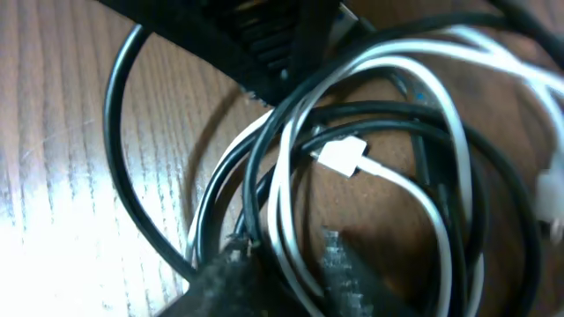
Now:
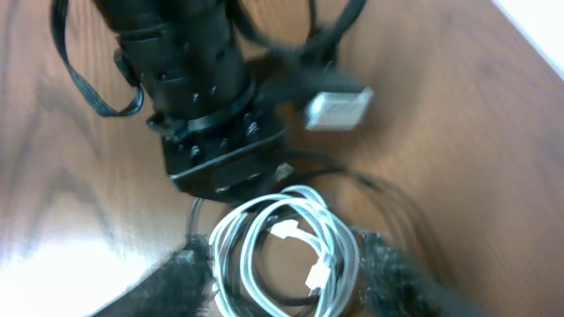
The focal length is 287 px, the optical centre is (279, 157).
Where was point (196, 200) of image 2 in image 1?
[167, 84]
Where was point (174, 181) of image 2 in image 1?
moved
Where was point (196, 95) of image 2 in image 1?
moved
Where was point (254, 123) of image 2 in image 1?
moved
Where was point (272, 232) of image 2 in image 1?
[323, 161]
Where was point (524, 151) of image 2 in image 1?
out of view
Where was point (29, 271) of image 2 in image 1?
out of view
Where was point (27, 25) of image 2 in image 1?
out of view
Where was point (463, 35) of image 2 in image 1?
out of view
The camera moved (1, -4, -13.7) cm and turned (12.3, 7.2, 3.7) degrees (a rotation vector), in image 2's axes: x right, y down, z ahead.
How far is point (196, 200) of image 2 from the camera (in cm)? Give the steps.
In image 1: (167, 84)
Lens distortion: small
With the camera's turn undone = (167, 84) rotated by (-12.3, -7.2, -3.7) degrees = (124, 153)
Disparity in x = 124 − 196 = -72 px
Pixels from centre = 124 − 279 = -155 px
Depth = (focal length × move right − pixels from centre × move ahead) / disparity = (287 × 1 − (-155) × (-13.7)) / (-72) = (287 − 2123.5) / (-72) = -1836.5 / (-72) = 25.5 cm
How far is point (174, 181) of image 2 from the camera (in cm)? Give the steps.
In image 1: it moved, so can't triangulate
Estimated depth ≈ 15.0 cm
